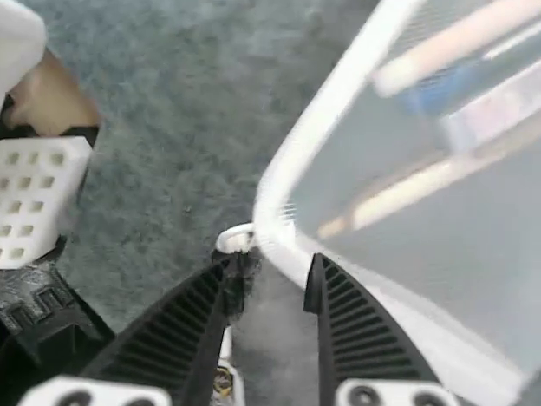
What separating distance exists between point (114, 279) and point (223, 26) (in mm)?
122

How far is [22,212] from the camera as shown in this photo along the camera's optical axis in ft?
0.548

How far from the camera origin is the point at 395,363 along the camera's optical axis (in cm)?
8.6

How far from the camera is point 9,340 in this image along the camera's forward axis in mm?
193

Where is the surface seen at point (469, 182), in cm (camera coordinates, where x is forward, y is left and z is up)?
(16.6, -8.5, 0.9)

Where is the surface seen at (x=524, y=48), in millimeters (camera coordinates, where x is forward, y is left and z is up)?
(157, -103, 63)

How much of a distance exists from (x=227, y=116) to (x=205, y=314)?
91 mm

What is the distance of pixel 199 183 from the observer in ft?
0.566

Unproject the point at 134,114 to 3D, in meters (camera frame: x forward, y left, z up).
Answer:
(0.169, 0.058, 0.038)

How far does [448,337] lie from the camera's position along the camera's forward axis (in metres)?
0.175

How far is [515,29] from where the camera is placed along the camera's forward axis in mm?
156

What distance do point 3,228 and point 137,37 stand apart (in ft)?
0.324

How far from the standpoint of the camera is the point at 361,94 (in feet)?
0.536

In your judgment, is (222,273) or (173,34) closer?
(222,273)

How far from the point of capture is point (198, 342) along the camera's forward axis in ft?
0.312

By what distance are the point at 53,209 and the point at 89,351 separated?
0.072 meters

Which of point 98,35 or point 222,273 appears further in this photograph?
point 98,35

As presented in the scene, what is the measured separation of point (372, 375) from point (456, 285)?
110mm

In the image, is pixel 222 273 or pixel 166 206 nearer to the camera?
pixel 222 273

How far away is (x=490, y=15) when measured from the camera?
0.155 m

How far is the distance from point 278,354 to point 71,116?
143 mm
